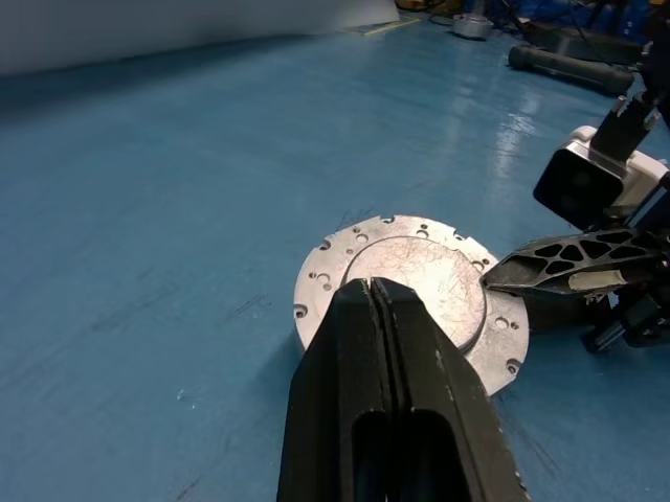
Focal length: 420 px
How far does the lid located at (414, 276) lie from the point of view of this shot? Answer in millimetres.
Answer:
152 millimetres
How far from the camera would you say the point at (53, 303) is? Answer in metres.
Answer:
0.197 metres
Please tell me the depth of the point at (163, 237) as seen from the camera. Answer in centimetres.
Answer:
24.7 centimetres
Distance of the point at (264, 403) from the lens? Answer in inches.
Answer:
6.7 inches
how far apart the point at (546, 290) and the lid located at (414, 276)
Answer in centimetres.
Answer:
6.3 centimetres
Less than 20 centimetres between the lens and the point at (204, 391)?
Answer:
yes
